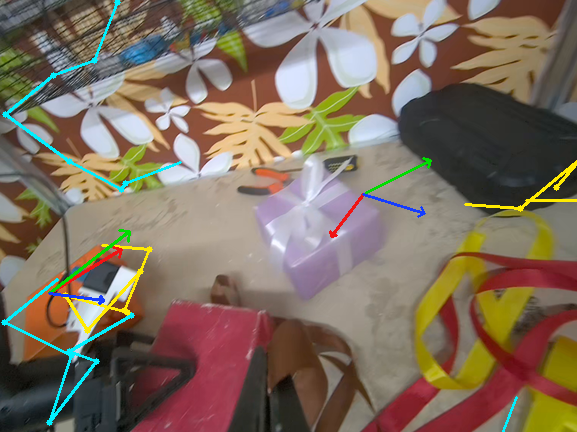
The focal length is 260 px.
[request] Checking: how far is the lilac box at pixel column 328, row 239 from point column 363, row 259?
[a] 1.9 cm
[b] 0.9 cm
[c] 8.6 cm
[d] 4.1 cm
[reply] c
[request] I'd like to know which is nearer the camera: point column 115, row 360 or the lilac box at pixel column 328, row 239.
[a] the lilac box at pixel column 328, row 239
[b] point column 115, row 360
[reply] b
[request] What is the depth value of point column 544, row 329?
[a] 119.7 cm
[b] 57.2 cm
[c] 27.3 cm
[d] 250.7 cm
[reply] c
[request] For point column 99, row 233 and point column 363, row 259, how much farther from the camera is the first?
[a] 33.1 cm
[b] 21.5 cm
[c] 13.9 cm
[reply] b
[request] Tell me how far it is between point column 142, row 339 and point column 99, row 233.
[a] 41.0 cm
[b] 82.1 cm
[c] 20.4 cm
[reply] a
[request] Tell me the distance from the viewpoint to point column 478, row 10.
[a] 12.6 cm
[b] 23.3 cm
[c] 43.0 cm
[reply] c
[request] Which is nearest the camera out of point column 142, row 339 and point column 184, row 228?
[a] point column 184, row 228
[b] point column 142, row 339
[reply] b
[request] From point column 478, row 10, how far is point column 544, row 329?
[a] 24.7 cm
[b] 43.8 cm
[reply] b
